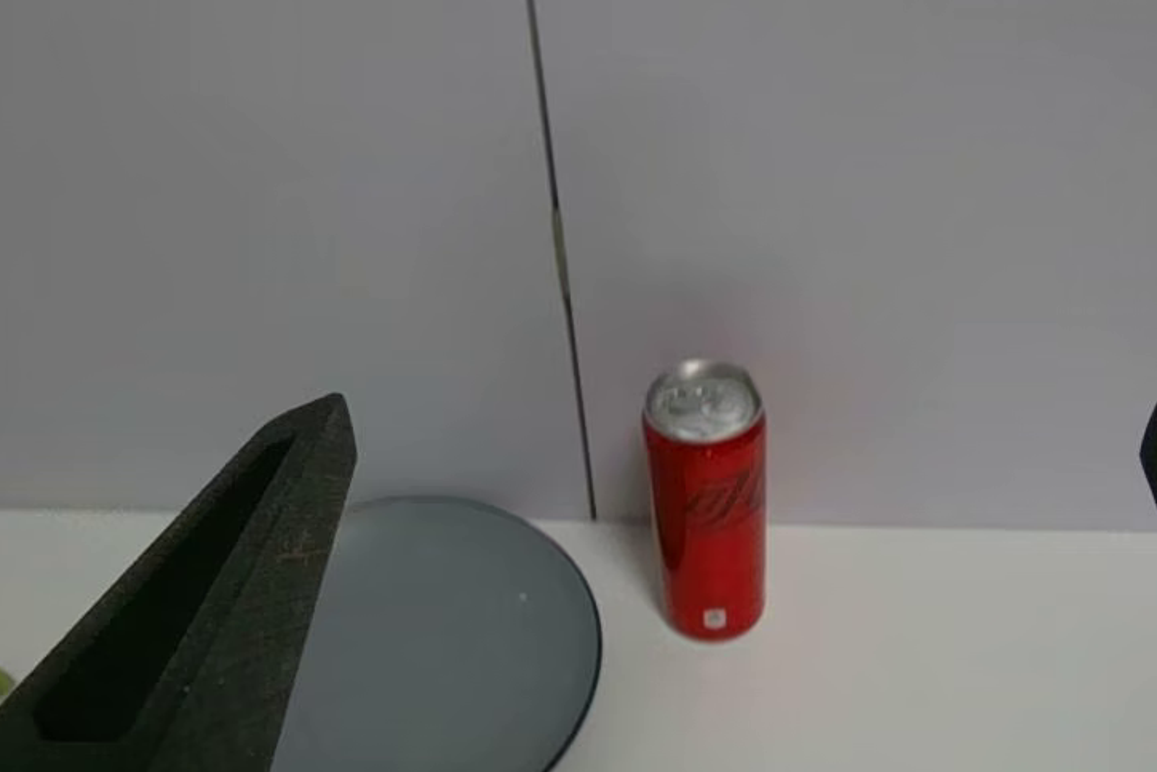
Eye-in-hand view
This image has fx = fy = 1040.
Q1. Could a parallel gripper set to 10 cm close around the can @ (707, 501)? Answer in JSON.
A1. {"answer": true}

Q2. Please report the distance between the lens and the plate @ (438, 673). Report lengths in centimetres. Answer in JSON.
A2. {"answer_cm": 55}

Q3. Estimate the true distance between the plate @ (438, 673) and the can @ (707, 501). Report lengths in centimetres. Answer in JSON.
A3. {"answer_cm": 18}

